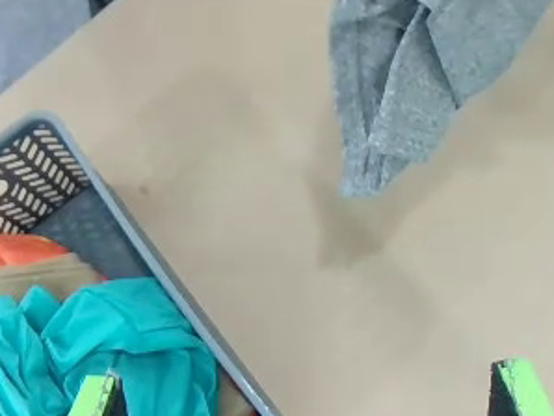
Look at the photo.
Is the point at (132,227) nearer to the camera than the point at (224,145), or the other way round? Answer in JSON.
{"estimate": "point at (132,227)"}
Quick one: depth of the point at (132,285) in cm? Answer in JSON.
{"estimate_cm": 44.2}
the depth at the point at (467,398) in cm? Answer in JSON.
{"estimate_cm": 49.6}
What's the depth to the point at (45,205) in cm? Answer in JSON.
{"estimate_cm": 56.1}
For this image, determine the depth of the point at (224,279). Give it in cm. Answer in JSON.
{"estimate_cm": 54.9}
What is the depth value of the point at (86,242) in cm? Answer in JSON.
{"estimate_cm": 57.0}
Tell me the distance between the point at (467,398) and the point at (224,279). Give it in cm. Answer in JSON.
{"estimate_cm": 21.8}
